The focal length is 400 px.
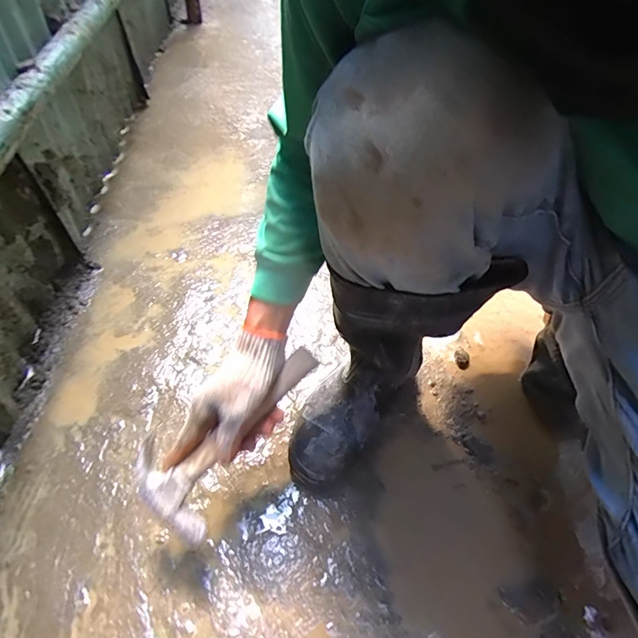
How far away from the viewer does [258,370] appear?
43.1 centimetres

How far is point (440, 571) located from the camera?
1.645 feet

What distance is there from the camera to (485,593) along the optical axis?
489 mm

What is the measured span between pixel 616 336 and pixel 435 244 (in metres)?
0.193

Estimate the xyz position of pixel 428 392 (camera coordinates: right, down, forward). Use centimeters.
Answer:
(17.9, 12.0, 65.9)

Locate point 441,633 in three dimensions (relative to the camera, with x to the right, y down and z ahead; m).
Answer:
(0.139, 0.357, 0.458)

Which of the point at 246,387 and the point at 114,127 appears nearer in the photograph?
the point at 246,387

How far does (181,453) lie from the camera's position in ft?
1.465

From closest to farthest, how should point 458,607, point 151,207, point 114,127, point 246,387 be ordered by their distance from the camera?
point 246,387, point 458,607, point 151,207, point 114,127

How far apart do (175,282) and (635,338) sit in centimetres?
71.2

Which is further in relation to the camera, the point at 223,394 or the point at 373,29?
the point at 223,394

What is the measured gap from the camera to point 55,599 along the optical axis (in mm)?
462

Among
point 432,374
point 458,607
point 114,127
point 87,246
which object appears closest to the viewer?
point 458,607

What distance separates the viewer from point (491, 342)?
729 mm

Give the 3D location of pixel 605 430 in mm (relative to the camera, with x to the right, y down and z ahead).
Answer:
(254, 99, 358)

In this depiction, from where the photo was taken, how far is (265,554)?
0.496 metres

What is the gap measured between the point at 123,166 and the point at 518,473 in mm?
1095

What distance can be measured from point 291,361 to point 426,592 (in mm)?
322

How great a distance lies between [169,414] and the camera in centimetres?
61.0

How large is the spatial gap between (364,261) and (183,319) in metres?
0.518

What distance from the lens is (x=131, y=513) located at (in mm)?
521

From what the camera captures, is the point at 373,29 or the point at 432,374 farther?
the point at 432,374

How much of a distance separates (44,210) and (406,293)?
25.79 inches
